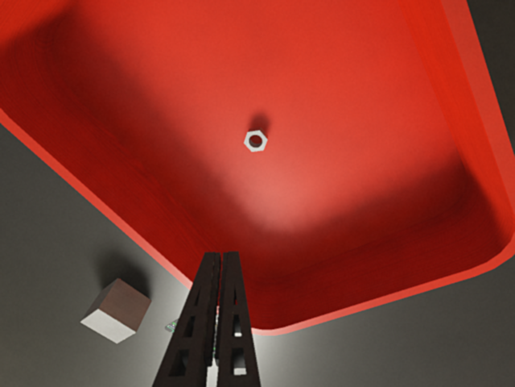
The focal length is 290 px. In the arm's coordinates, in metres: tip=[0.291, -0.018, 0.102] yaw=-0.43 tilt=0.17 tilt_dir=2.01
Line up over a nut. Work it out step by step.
Nut: at (253, 145)
Where the gripper would land: (253, 150)
Offset right in the image: about 0.001 m
Offset up in the image: about 0.005 m
Image right, in the arm's axes = (cos(yaw), sin(yaw)) = (cos(-0.43), sin(-0.43)) = (0.909, -0.417)
Image up, in the arm's axes = (-sin(yaw), cos(yaw)) = (0.417, 0.909)
Move = offset right * image right + offset up * image up = 0.001 * (0.909, -0.417) + 0.005 * (0.417, 0.909) = (0.003, 0.004) m
Target = tip + move = (0.291, -0.018) + (0.003, 0.004) = (0.294, -0.014) m
Length of the move = sqrt(0.003^2 + 0.004^2) = 0.005 m
Lined up to begin with (within 0.02 m)? 0.005 < 0.02, so yes
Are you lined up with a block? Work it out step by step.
Block: at (117, 311)
Where the gripper would land: (253, 150)
Offset right in the image: about -0.125 m
Offset up in the image: about -0.150 m
Image right, in the arm's axes = (cos(yaw), sin(yaw)) = (cos(-0.43), sin(-0.43)) = (0.909, -0.417)
Image up, in the arm's axes = (-sin(yaw), cos(yaw)) = (0.417, 0.909)
Move = offset right * image right + offset up * image up = -0.125 * (0.909, -0.417) + (-0.150) * (0.417, 0.909) = (-0.176, -0.084) m
Target = tip + move = (0.291, -0.018) + (-0.176, -0.084) = (0.115, -0.102) m
Length of the move = sqrt((-0.176)^2 + (-0.084)^2) = 0.195 m
Lined up (within 0.02 m)? 0.195 >= 0.02, so no
